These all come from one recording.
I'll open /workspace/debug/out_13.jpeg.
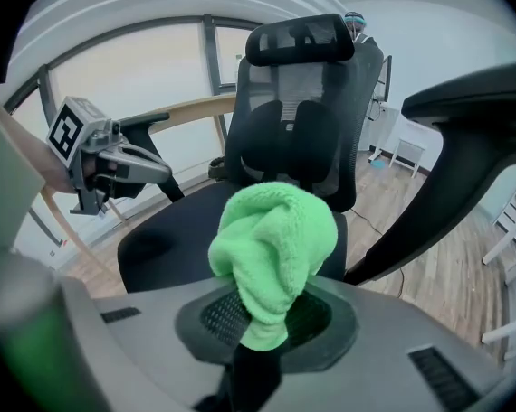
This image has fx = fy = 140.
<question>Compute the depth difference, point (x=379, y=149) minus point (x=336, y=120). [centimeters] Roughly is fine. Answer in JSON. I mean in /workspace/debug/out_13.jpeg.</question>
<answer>{"answer_cm": 134}</answer>
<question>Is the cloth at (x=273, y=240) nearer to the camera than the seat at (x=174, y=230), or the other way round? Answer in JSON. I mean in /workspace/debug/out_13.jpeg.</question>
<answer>{"answer": "cloth"}</answer>
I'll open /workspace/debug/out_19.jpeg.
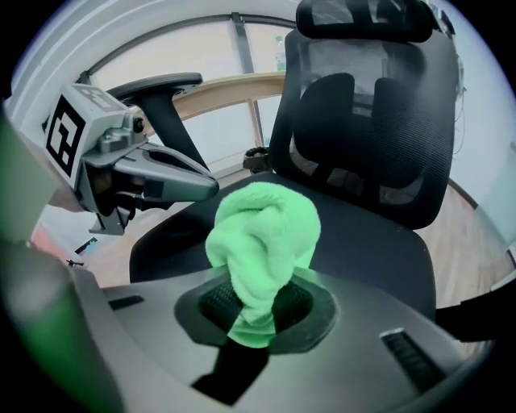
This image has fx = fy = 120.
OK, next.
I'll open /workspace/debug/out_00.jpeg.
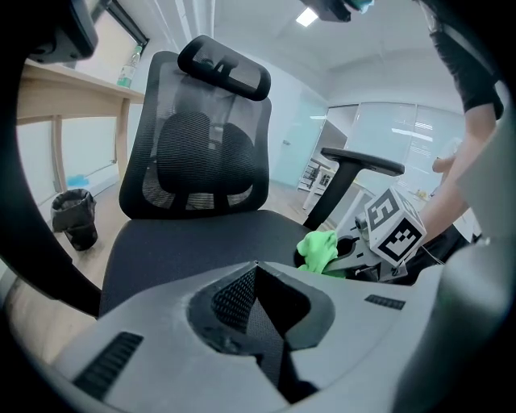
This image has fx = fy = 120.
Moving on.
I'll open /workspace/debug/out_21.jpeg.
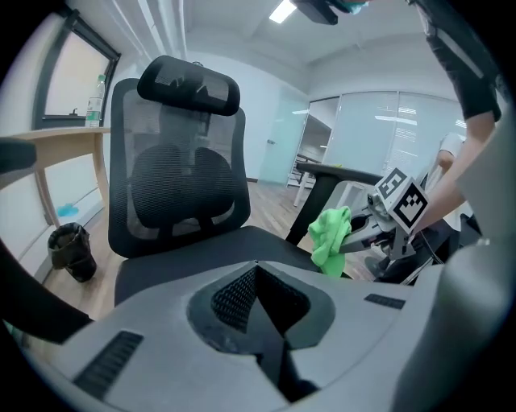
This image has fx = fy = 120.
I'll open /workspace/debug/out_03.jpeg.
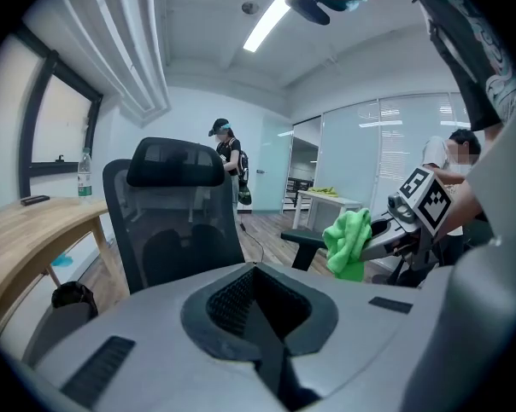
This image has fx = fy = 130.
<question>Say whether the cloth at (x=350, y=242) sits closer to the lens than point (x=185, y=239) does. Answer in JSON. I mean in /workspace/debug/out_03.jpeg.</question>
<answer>{"answer": true}</answer>
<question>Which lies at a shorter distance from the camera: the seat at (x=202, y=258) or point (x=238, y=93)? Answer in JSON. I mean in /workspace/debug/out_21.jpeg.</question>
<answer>{"answer": "seat at (x=202, y=258)"}</answer>
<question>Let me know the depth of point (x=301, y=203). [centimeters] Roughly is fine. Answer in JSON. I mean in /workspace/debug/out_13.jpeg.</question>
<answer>{"answer_cm": 8}</answer>
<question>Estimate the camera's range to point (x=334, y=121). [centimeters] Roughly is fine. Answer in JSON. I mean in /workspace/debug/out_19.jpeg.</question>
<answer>{"answer_cm": 23}</answer>
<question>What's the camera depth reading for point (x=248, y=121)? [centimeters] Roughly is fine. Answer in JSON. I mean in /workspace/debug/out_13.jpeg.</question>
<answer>{"answer_cm": 44}</answer>
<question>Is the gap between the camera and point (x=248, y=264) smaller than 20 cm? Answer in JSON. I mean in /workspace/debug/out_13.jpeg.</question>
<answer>{"answer": true}</answer>
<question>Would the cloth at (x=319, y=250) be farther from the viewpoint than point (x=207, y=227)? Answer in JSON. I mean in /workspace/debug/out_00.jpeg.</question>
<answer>{"answer": false}</answer>
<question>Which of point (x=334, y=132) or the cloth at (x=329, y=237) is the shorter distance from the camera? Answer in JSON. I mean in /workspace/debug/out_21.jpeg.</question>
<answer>{"answer": "cloth at (x=329, y=237)"}</answer>
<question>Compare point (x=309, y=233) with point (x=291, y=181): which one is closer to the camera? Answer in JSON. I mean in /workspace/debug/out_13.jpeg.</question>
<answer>{"answer": "point (x=309, y=233)"}</answer>
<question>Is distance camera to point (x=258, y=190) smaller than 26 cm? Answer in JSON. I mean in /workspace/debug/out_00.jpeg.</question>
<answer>{"answer": false}</answer>
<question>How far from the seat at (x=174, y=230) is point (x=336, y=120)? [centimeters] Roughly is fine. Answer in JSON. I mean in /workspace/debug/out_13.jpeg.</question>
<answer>{"answer_cm": 51}</answer>
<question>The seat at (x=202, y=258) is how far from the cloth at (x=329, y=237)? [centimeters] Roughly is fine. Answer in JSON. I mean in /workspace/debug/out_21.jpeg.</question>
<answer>{"answer_cm": 31}</answer>
